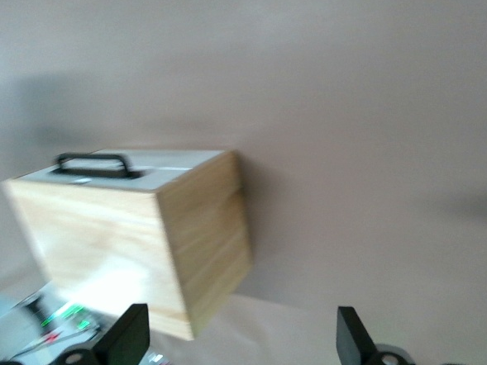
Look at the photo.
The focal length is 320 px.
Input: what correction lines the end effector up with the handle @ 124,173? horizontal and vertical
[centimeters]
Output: 20.5 cm left, 5.6 cm up
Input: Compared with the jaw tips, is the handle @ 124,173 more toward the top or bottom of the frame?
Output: top
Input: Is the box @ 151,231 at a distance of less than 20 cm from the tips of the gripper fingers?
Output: nope
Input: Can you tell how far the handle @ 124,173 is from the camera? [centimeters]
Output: 49.1 cm
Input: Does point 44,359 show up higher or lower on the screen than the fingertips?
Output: lower
